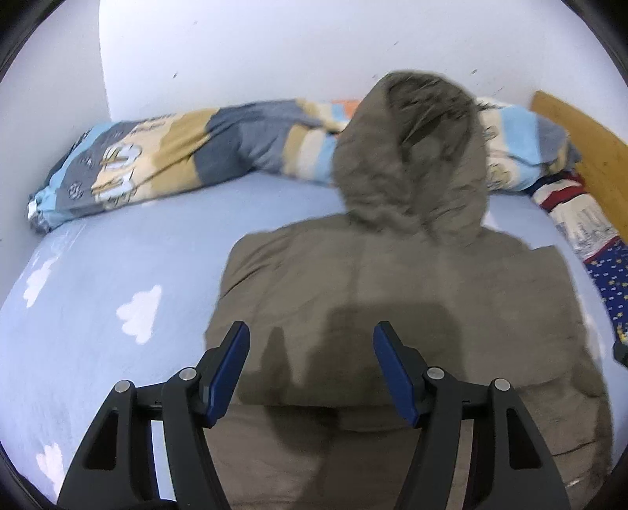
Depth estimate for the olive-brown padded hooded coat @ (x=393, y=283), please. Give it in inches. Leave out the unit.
7.4
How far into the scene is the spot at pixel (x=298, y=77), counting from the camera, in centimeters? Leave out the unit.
65.7
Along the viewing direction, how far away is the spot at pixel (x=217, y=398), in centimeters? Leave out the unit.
6.7
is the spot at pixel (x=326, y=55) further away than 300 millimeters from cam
Yes
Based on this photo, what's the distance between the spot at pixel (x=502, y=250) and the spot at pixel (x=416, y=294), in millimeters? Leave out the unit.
223
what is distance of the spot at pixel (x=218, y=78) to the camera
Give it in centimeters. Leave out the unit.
62.9
